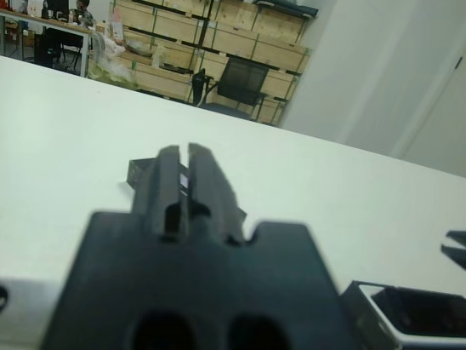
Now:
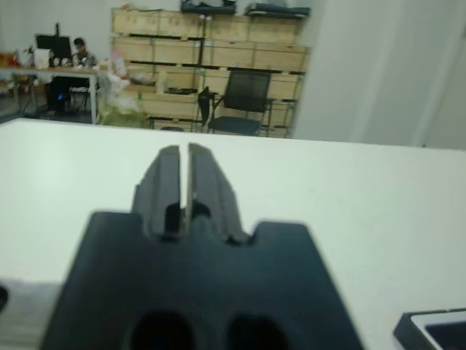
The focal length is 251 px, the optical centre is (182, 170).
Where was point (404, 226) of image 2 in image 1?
[365, 216]
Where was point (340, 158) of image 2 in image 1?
[318, 151]
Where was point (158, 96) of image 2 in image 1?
[152, 70]
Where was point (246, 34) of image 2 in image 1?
[251, 23]
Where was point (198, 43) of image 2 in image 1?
[202, 22]
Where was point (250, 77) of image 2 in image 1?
[247, 68]
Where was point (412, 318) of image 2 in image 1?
[360, 286]
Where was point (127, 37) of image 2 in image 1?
[129, 2]
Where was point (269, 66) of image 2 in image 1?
[267, 61]
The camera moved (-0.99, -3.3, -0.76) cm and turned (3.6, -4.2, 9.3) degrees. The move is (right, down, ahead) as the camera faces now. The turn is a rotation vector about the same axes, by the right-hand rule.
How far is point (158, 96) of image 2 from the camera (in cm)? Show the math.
Same point in image 1: (152, 70)
Lens distortion: small
With the camera's turn undone = (152, 70) rotated by (-3.6, 4.2, -9.3) degrees = (157, 93)
Disparity in y = 93 - 96 = -3 px, too small to triangulate
Depth by eye ≈ 277.8 cm
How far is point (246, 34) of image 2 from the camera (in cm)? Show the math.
Same point in image 1: (251, 23)
Lens distortion: small
With the camera's turn undone = (251, 23) rotated by (-3.6, 4.2, -9.3) degrees = (245, 30)
Disparity in y = 30 - 34 = -4 px, too small to triangulate
Depth by eye ≈ 280.9 cm
